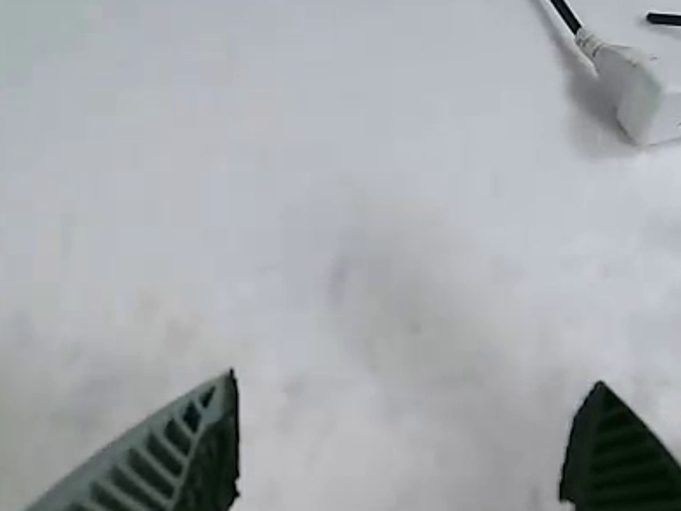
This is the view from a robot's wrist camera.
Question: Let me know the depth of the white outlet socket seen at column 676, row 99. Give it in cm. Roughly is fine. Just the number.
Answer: 28

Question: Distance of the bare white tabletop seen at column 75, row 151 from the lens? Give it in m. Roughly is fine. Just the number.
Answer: 0.26

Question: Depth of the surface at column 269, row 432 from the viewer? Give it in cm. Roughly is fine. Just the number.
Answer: 22

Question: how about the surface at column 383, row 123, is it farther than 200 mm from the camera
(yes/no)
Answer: yes

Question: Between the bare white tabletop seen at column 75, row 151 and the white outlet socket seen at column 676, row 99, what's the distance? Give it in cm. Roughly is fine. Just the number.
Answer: 20

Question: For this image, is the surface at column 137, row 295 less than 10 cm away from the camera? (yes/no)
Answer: no

